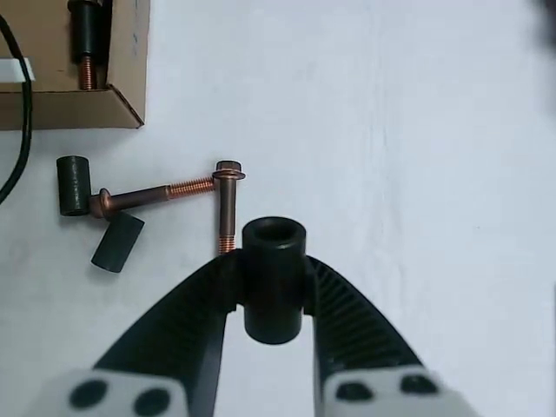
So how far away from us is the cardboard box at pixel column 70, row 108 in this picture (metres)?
roughly 0.221 metres
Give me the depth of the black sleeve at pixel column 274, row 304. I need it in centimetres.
roughly 12.4 centimetres
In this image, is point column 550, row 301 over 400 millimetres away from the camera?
nope
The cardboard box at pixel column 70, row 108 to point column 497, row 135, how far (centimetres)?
roughly 25.7 centimetres
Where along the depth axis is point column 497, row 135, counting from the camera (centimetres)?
roughly 25.0 centimetres
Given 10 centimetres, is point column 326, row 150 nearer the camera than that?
nope
